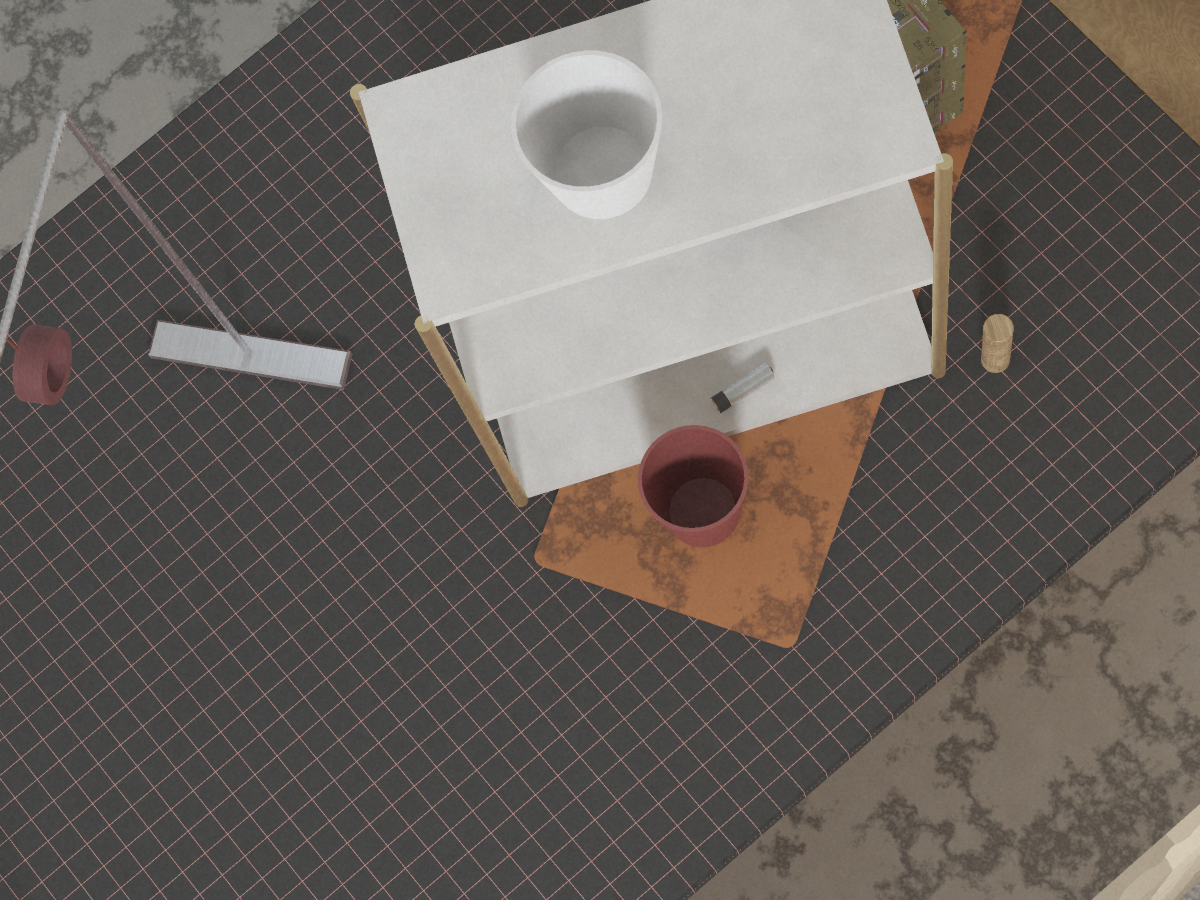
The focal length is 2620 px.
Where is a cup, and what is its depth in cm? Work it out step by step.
Location: (589, 131)
Endpoints: (536, 71), (649, 184)
Size in the image = sqrt((649 - 536)^2 + (184 - 71)^2) = 160 px
Actual size: about 9.5 cm
Depth = focal length * actual size / size in the image = 2620 * 9.5 / 160 = 155.6 cm
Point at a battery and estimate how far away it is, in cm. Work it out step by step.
Location: (743, 387)
Endpoints: (715, 405), (771, 369)
Size in the image = sqrt((771 - 715)^2 + (405 - 369)^2) = 67 px
Actual size: about 5.1 cm
Depth = focal length * actual size / size in the image = 2620 * 5.1 / 67 = 199.4 cm
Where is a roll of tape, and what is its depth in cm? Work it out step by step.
Location: (42, 364)
Endpoints: (36, 402), (47, 327)
Size in the image = sqrt((47 - 36)^2 + (402 - 327)^2) = 76 px
Actual size: about 4.7 cm
Depth = focal length * actual size / size in the image = 2620 * 4.7 / 76 = 162.0 cm
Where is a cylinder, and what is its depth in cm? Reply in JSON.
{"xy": [997, 343], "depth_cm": 192.6}
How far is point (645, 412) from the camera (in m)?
2.003
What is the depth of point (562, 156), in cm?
162.3
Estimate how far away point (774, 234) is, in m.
1.814
